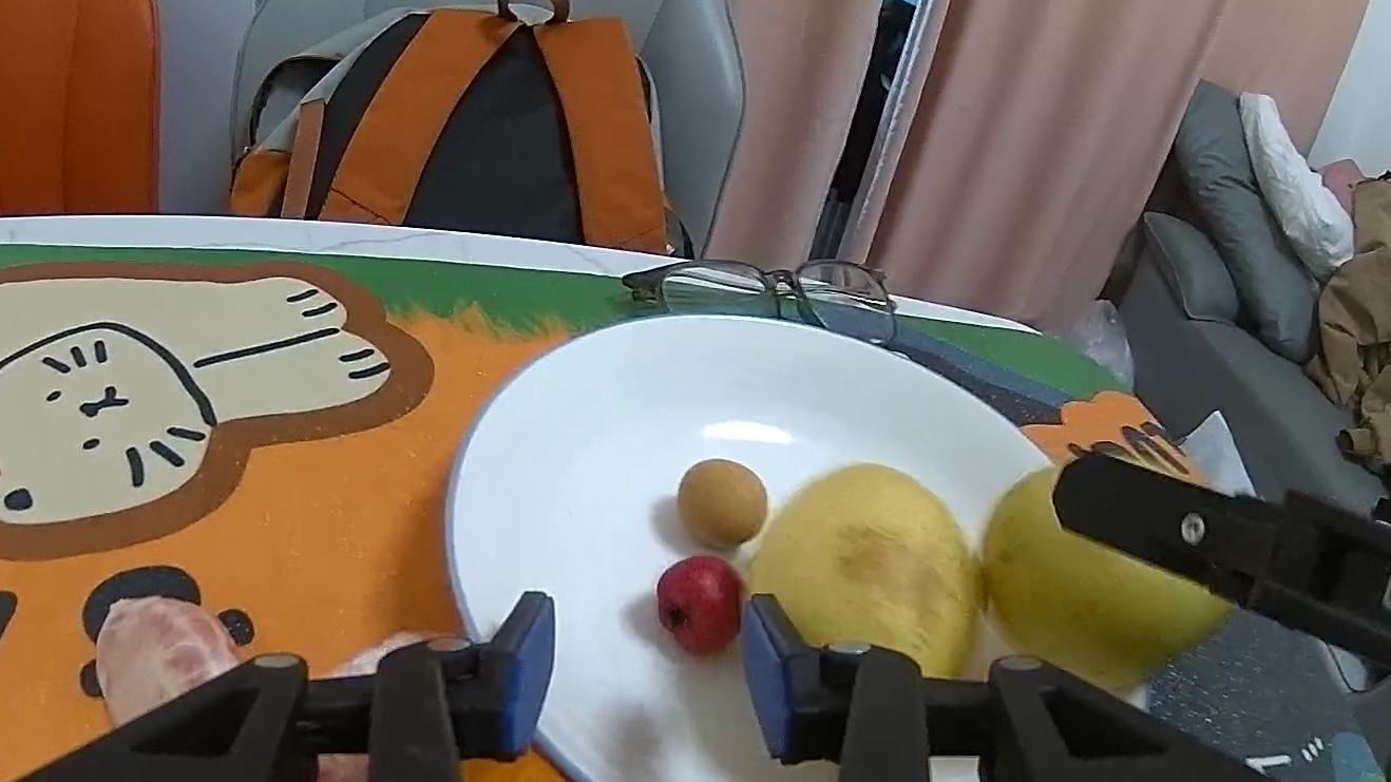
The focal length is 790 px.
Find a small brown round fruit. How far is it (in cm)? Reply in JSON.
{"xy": [720, 496], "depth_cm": 22.8}
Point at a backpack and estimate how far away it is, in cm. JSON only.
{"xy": [461, 119], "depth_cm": 56.5}
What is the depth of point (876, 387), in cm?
27.9
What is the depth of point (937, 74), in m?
1.36
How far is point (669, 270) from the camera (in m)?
0.34
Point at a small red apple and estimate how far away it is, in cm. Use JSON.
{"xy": [702, 587], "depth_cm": 19.5}
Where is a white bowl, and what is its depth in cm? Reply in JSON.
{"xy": [561, 496], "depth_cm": 22.2}
